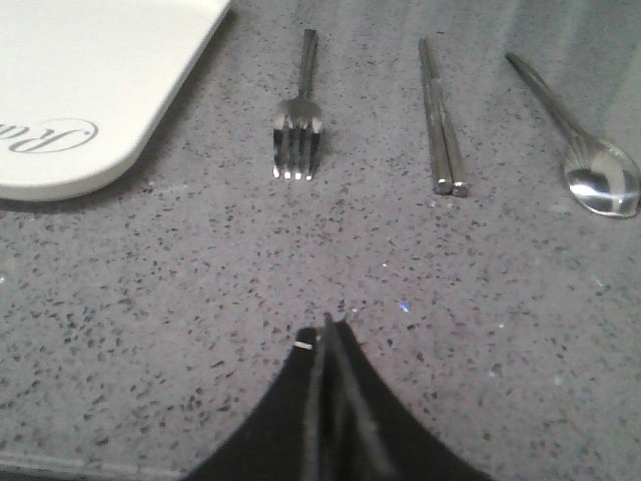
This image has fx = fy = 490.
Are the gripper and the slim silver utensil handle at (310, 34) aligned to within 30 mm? no
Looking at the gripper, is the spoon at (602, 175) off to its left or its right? right
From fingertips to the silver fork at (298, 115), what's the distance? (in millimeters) 147 mm
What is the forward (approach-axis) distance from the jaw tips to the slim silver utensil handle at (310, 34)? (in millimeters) 279 mm
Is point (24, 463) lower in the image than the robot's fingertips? yes
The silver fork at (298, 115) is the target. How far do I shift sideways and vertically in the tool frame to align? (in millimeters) 13 mm left, 39 mm up
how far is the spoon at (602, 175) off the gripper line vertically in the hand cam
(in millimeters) 11 mm up
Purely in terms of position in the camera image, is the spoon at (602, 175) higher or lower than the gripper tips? higher
